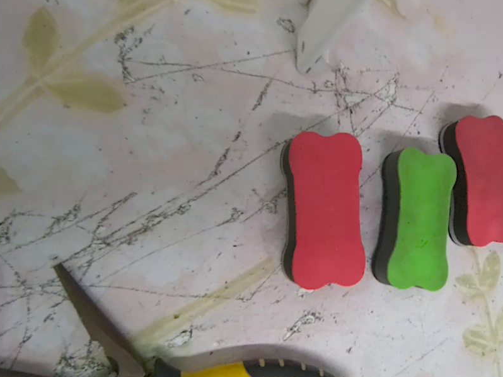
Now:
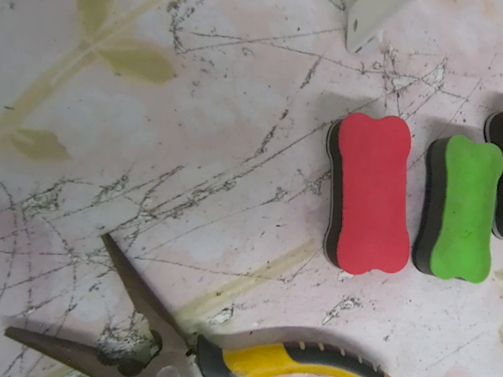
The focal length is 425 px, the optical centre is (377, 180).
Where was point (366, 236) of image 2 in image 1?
[321, 251]
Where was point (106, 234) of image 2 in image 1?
[59, 264]
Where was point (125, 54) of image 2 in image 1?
[74, 87]
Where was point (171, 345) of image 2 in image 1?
[127, 370]
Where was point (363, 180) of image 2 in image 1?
[315, 197]
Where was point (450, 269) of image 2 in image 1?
[406, 279]
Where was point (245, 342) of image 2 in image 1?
[205, 362]
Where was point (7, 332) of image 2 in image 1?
out of view
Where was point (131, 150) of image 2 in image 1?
[82, 180]
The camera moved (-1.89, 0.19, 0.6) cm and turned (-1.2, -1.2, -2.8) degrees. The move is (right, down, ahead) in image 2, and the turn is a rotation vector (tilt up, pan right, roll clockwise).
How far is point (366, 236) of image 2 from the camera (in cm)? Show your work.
Match in image 1: (321, 251)
Lens distortion: small
With the camera's turn undone = (321, 251) rotated by (1.2, 1.2, 2.8) degrees = (327, 239)
Disparity in x = 327 − 366 = -39 px
Pixels from centre = 327 − 377 = -50 px
Depth = (focal length × move right − pixels from centre × move ahead) / disparity = (425 × (-1.89) − (-50) × 0.6) / (-39) = (-803.25 − (-30)) / (-39) = -773.25 / (-39) = 19.8 cm
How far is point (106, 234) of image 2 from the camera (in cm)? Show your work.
Match in image 1: (59, 264)
Lens distortion: small
With the camera's turn undone = (59, 264) rotated by (1.2, 1.2, 2.8) degrees = (70, 238)
Disparity in x = 70 − 106 = -36 px
Pixels from centre = 70 − 377 = -307 px
Depth = (focal length × move right − pixels from centre × move ahead) / disparity = (425 × (-1.89) − (-307) × 0.6) / (-36) = (-803.25 − (-184.2)) / (-36) = -619.05 / (-36) = 17.2 cm
